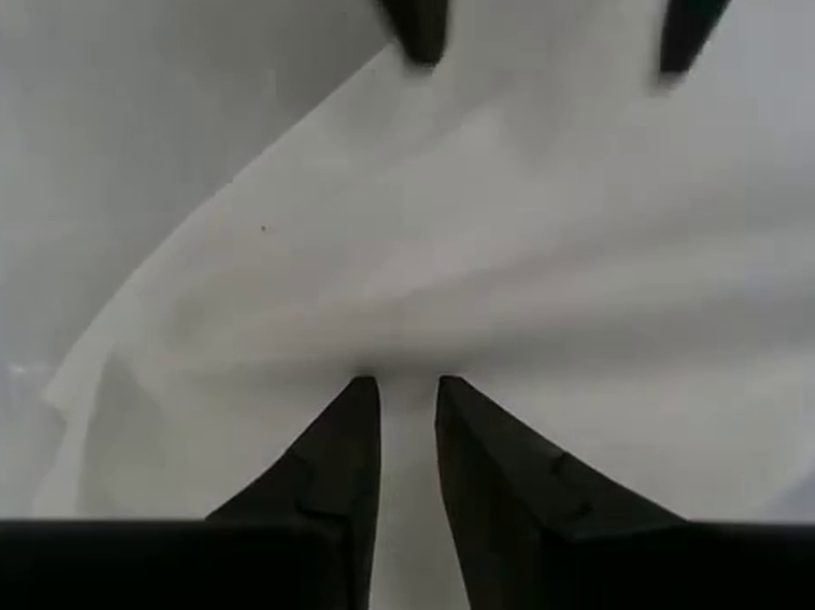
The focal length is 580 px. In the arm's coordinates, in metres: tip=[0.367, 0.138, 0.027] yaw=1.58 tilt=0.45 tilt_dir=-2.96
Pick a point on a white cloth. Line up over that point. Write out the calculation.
White cloth: pixel (404, 354)
Spot straight below the gripper: (407, 397)
Error right in the image: about -0.001 m
Error up in the image: about 0.010 m
Image right, in the arm's axes = (cos(yaw), sin(yaw)) = (cos(1.58), sin(1.58)) = (-0.009, 1.000)
Image up, in the arm's axes = (-sin(yaw), cos(yaw)) = (-1.000, -0.009)
Move = error right * image right + error up * image up = -0.001 * (-0.009, 1.000) + 0.010 * (-1.000, -0.009) = (-0.010, -0.001) m
New position = tip + move = (0.367, 0.138) + (-0.010, -0.001) = (0.357, 0.137) m
Length of the move = sqrt((-0.010)^2 + (-0.001)^2) = 0.010 m
Already lined up (within 0.02 m)? 0.010 < 0.02, so yes
